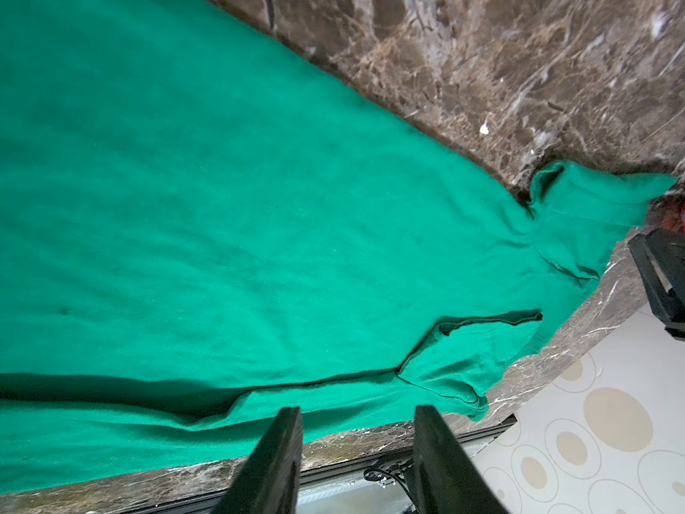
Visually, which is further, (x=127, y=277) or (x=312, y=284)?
(x=312, y=284)

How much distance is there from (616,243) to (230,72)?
15.57 inches

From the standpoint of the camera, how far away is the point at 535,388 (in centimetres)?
56.3

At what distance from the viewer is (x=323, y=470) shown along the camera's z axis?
44.8 centimetres

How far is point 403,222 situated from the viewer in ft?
0.616

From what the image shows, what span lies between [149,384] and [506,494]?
0.883m

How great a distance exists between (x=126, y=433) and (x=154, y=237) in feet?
0.520

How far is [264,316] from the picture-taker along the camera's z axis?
0.200 m

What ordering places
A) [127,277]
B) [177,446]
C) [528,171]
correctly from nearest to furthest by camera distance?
[127,277], [528,171], [177,446]

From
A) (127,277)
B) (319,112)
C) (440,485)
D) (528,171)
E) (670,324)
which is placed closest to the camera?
(440,485)

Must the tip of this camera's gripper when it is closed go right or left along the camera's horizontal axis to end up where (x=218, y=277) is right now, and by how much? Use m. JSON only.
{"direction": "left", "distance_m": 0.076}

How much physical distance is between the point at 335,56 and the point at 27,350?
0.212 meters

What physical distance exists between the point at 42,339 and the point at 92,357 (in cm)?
2.5

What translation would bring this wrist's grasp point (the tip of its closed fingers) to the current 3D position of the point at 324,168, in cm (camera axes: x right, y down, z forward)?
(-1.4, -9.4, 5.6)

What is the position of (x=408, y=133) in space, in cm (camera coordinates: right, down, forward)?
(3.6, -6.2, 15.2)

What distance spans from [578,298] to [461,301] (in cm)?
18.5

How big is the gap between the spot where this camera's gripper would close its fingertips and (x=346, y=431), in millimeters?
334

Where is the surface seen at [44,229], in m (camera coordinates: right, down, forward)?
(-0.128, -0.011, 0.130)

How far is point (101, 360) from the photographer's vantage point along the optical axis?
0.592 feet

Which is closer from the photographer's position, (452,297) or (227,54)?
(227,54)

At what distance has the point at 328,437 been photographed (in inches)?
14.78

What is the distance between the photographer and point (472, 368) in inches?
14.03

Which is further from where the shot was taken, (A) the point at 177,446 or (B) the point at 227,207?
(A) the point at 177,446

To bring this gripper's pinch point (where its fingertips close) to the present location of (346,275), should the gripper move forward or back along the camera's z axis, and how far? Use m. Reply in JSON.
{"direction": "forward", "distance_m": 0.105}

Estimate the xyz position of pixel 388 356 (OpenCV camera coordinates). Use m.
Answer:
(0.047, 0.093, 0.286)

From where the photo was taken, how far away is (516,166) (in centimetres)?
19.5

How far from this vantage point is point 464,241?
0.217m
